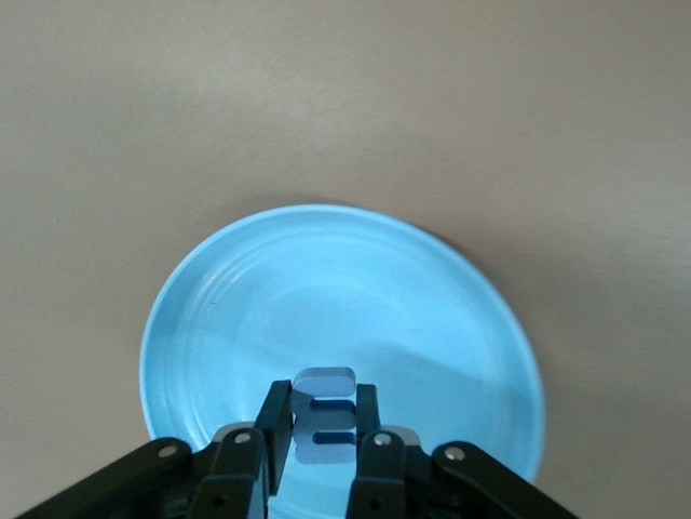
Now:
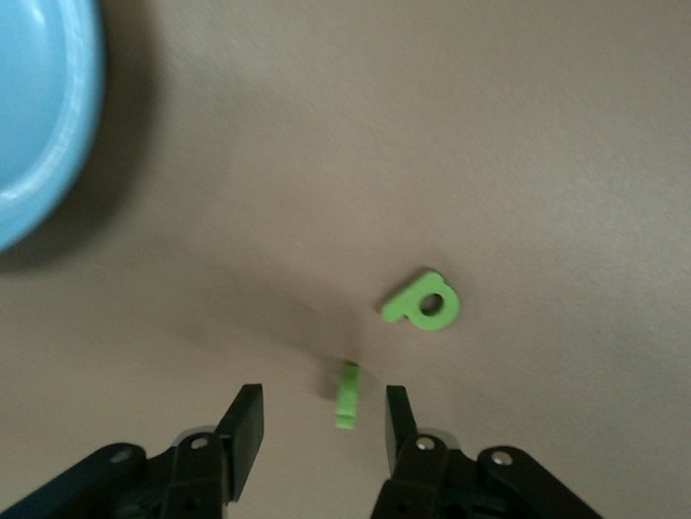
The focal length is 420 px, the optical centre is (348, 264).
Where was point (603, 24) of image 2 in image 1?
out of view
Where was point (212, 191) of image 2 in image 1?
[598, 496]
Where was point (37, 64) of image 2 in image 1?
[449, 411]
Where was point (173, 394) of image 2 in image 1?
out of view
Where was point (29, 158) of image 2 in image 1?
hidden
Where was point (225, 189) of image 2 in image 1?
[612, 494]
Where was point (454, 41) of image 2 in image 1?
out of view
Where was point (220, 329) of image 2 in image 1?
out of view
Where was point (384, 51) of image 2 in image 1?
out of view
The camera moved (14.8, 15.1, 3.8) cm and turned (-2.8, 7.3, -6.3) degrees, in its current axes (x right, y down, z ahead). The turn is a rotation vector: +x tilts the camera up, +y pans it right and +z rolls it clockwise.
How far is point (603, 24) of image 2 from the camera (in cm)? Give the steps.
Match in image 1: out of view, so can't triangulate
Depth by eye ≈ 16.4 cm
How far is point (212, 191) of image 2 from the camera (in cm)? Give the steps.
Match in image 1: (598, 496)
Lens distortion: small
Without the rotation = (598, 496) rotated by (2.8, -7.3, 6.3) degrees = (502, 478)
Shift in x = 502 - 212 = 290 px
Pixels from centre = 502 - 348 = 154 px
Depth = (focal length · move right - pixels from centre · move ahead) / shift = (420 · 14.8 - 154 · 3.8) / 290 = (6216 - 585.2) / 290 = 5630.8 / 290 = 19.4 cm
